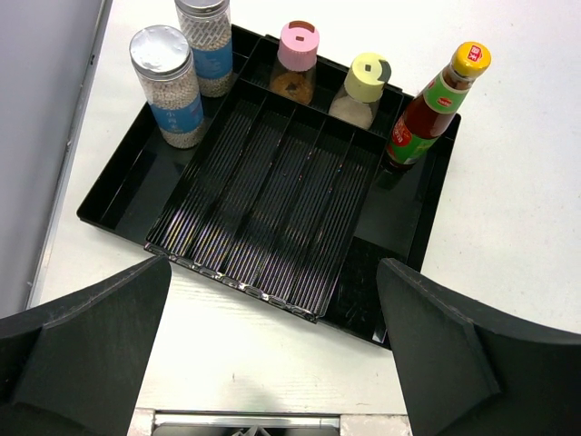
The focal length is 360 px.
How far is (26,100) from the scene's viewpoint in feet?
1.399

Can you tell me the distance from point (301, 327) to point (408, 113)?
0.279 meters

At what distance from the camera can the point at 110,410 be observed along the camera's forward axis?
10.0 cm

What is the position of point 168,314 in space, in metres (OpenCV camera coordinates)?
(-0.137, 0.105, 0.409)

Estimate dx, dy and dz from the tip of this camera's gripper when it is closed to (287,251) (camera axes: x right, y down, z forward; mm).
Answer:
(6, 16, 279)

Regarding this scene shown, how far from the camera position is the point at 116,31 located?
52.2 centimetres

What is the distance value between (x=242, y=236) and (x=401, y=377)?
327mm

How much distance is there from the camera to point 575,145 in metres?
0.533

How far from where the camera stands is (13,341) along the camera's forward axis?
66 mm

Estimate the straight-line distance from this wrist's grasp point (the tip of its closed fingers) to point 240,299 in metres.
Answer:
0.286

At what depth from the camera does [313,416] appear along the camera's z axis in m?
0.397

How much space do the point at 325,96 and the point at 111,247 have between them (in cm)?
35.3

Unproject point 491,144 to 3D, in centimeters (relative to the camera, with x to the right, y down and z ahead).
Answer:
(30.3, -11.7, 52.0)

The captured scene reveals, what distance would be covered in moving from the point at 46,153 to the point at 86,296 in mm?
476

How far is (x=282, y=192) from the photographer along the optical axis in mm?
453

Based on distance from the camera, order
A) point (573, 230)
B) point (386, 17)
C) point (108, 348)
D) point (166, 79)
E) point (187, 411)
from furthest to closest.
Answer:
point (386, 17)
point (573, 230)
point (187, 411)
point (166, 79)
point (108, 348)

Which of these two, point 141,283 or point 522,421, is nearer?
point 522,421

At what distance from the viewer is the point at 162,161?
0.463 metres

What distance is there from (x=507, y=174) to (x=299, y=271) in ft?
1.113

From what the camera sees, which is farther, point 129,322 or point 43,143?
point 43,143

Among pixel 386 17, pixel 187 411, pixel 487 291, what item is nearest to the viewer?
pixel 187 411

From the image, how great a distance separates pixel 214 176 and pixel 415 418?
38.6 centimetres

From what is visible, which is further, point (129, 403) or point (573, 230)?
point (573, 230)

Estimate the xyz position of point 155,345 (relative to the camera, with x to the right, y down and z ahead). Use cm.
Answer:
(-14.8, 13.7, 39.7)

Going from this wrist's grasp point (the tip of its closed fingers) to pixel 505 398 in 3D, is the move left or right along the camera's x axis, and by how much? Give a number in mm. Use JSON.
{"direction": "right", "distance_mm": 44}

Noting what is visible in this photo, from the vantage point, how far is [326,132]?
47.9cm

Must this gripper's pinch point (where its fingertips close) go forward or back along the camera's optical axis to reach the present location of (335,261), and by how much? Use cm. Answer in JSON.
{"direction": "forward", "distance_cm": 27.7}
